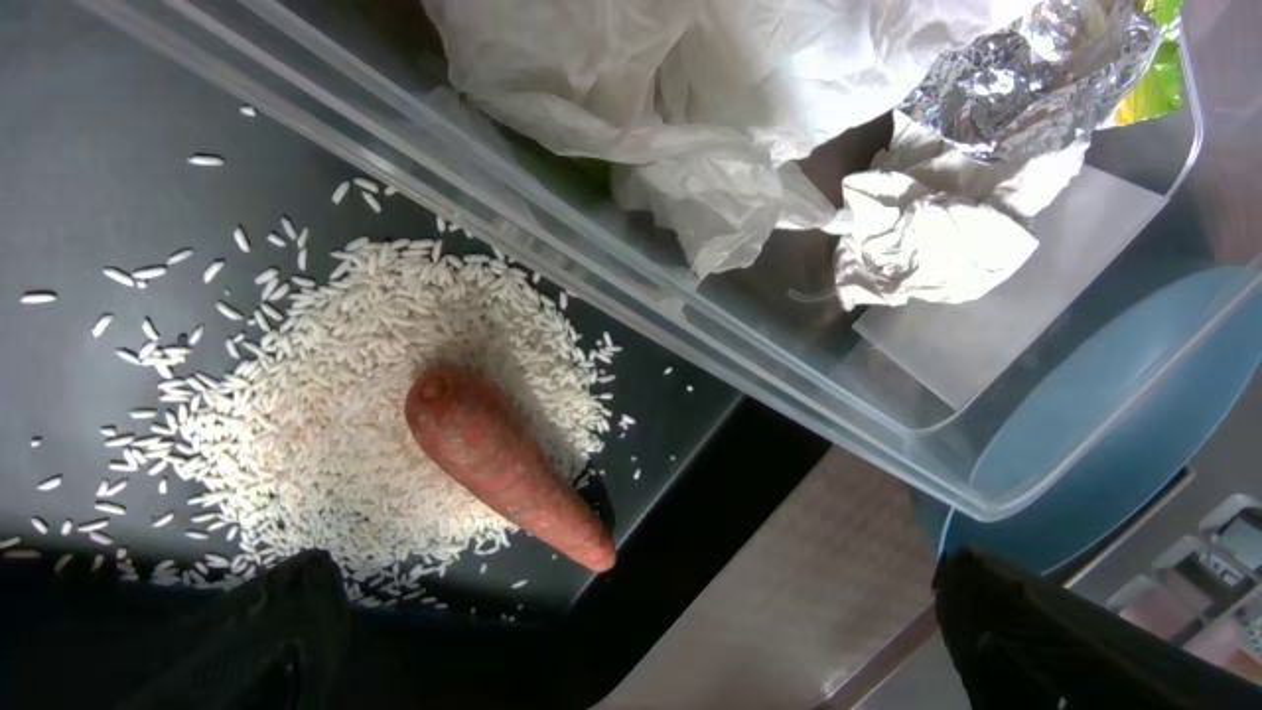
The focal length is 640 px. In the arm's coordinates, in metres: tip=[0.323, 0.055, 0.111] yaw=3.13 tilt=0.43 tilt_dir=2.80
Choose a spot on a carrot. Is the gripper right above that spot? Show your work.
Carrot: pixel (501, 464)
Where the gripper would land: (471, 260)
Gap right in the picture ≈ -0.004 m
Gap up in the picture ≈ -0.052 m
Picture right, in the arm's axes = (cos(yaw), sin(yaw)) = (cos(3.13), sin(3.13)) = (-1.000, 0.012)
Picture up, in the arm's axes = (-sin(yaw), cos(yaw)) = (-0.012, -1.000)
Move = gap right * picture right + gap up * picture up = -0.004 * (-1.000, 0.012) + (-0.052) * (-0.012, -1.000) = (0.005, 0.052) m
New position = tip + move = (0.323, 0.055) + (0.005, 0.052) = (0.328, 0.107) m
Distance to move = sqrt(0.005^2 + 0.052^2) = 0.052 m
Lined up (within 0.02 m)? 0.052 >= 0.02, so no
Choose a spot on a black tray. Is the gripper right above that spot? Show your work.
Black tray: pixel (119, 198)
Where the gripper would land: (471, 260)
Gap right in the picture ≈ -0.076 m
Gap up in the picture ≈ 0.029 m
Picture right, in the arm's axes = (cos(yaw), sin(yaw)) = (cos(3.13), sin(3.13)) = (-1.000, 0.012)
Picture up, in the arm's axes = (-sin(yaw), cos(yaw)) = (-0.012, -1.000)
Move = gap right * picture right + gap up * picture up = -0.076 * (-1.000, 0.012) + 0.029 * (-0.012, -1.000) = (0.076, -0.030) m
New position = tip + move = (0.323, 0.055) + (0.076, -0.030) = (0.399, 0.025) m
Distance to move = sqrt(0.076^2 + (-0.030)^2) = 0.082 m
Lined up (within 0.02 m)? 0.082 >= 0.02, so no
